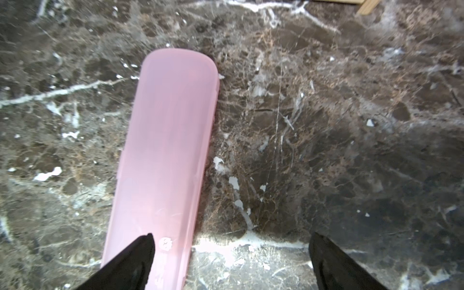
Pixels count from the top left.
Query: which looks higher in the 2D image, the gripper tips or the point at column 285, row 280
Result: the gripper tips
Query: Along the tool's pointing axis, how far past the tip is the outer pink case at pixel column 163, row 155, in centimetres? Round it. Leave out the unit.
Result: 8
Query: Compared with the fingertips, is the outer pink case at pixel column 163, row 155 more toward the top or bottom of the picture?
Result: top
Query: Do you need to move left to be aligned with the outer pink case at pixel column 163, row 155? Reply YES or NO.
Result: YES
